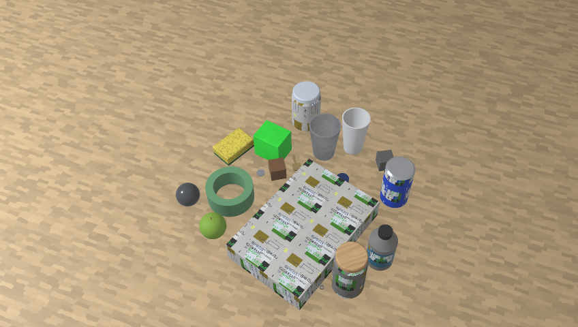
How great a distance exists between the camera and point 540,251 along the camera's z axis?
126.4cm

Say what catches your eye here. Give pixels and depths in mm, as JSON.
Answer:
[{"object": "jar", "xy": [350, 270], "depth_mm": 1099}, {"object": "cube", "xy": [277, 169], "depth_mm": 1367}, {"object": "block", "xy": [272, 141], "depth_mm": 1373}]

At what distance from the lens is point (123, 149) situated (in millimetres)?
1460

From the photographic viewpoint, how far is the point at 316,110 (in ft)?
4.68

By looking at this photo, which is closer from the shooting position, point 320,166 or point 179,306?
point 179,306

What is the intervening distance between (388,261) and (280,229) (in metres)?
0.24

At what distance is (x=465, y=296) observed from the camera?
120.3 cm

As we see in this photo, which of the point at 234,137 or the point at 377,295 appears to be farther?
the point at 234,137

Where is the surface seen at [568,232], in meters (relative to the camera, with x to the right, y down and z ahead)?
(0.640, 0.158, 1.291)

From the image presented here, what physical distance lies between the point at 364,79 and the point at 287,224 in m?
0.56

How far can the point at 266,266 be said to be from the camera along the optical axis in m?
1.19

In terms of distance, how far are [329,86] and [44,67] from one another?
0.83 metres

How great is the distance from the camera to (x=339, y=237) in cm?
122.8

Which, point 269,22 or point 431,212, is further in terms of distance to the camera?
point 269,22

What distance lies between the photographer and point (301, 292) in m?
1.15

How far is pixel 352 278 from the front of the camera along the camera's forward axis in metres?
1.12

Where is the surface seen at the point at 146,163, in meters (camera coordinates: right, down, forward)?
(-0.362, 0.001, 1.431)

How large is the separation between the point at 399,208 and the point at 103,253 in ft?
2.26
